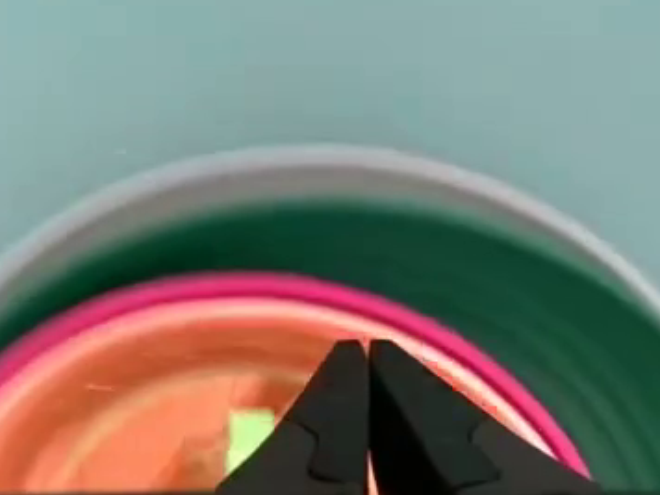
the point at 560,56 depth value - 177 mm
proximity winner the point at 60,32 vs the point at 558,456 - The point at 558,456
the point at 136,145 camera distance - 177 mm
depth at the point at 134,106 - 177 mm
the point at 371,67 camera depth - 177 mm
the point at 206,126 range from camera - 177 mm
